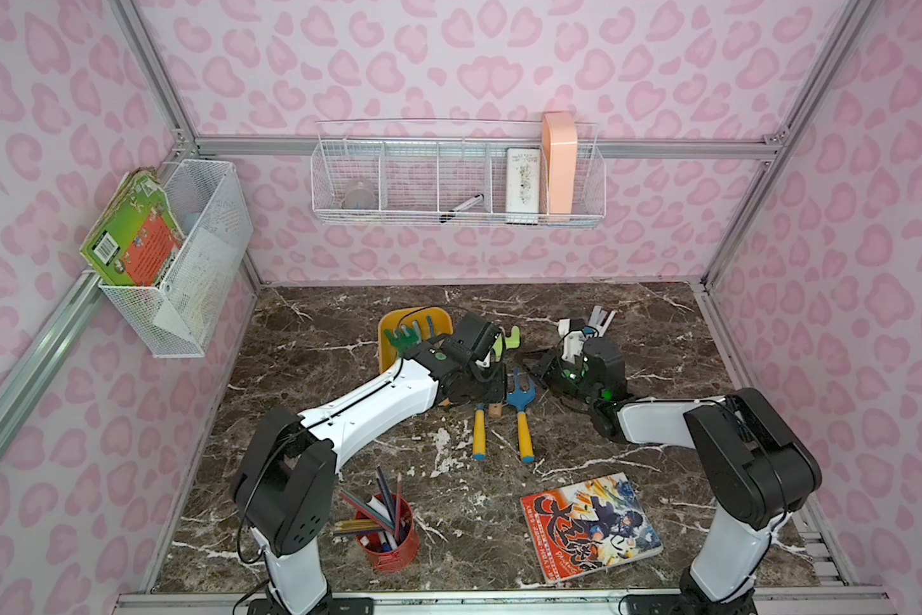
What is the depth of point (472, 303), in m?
1.191
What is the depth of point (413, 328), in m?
1.107
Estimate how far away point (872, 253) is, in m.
0.801
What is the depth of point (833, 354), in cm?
88.9
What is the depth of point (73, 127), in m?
0.701
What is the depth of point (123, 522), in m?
0.800
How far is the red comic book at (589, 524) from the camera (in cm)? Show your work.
Endpoints: (531, 541), (647, 507)
Physical size: about 22.0 cm
Size in the image = sqrt((647 - 531)^2 + (541 - 507)^2) = 121 px
Focal length: about 480 px
Distance = focal length * physical size / size in the image = 480 * 22.0 / 121 = 87.3 cm
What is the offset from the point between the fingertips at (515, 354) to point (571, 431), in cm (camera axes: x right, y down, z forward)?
11.6, 15.7, 2.9
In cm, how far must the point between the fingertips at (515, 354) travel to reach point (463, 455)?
22.2
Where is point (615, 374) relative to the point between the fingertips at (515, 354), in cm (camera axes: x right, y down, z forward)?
13.6, 1.8, -18.5
